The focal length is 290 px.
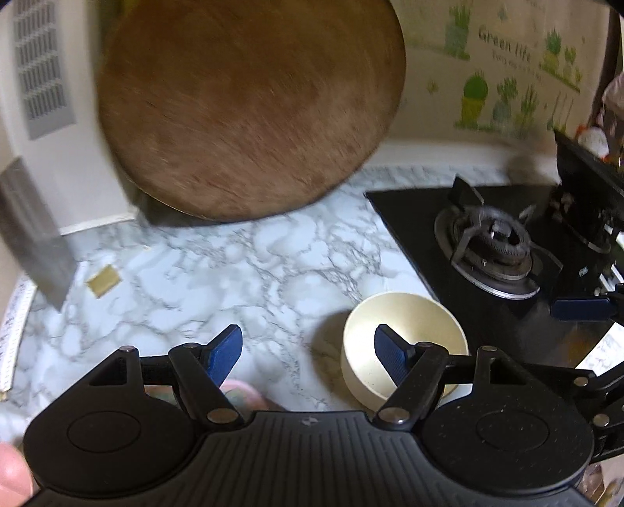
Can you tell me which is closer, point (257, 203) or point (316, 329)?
point (316, 329)

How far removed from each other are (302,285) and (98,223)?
0.30m

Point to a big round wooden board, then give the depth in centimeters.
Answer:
[250, 109], 30.5 centimeters

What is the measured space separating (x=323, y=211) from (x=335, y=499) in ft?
1.43

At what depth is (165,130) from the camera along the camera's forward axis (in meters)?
0.28

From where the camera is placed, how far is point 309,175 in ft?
1.35

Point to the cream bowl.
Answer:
(406, 332)

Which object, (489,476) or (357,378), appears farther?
(357,378)

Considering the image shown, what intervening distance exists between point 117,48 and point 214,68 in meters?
0.11

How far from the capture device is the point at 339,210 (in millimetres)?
462

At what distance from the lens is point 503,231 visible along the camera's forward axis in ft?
1.22

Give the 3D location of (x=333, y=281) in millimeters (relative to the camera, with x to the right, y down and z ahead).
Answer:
(30, 28, 356)

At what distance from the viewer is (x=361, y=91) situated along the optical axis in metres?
0.33

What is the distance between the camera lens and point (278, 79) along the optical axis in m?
0.29

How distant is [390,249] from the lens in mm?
402

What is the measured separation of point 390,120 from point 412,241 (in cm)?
18.3

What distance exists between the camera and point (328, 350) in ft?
0.95

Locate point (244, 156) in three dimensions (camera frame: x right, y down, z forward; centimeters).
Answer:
(-8.2, -13.0, 34.9)
